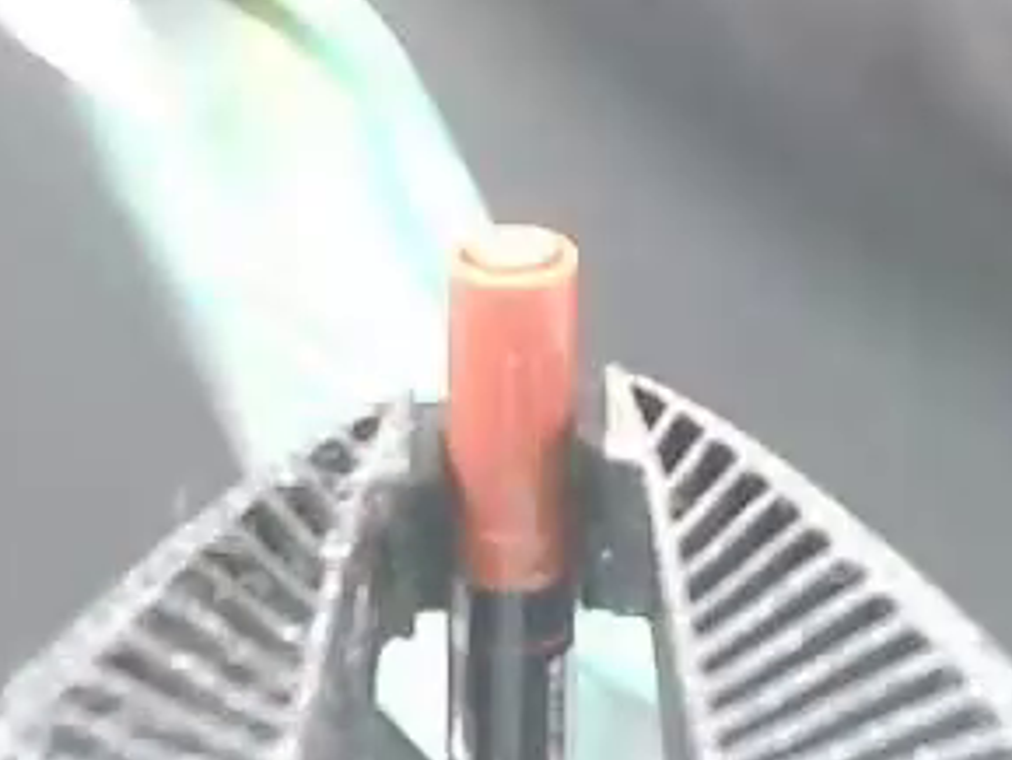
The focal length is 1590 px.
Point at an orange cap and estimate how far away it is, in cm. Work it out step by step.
Location: (513, 365)
Edges: (513, 225), (513, 590)
Apparent span = 590 - 225 = 365 px
Real span ≈ 2.9 cm
Distance = focal length · real span / apparent span = 1590 · 2.9 / 365 = 12.6 cm
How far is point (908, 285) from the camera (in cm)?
53.2
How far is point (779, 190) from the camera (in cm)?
56.3
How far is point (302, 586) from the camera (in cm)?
10.5
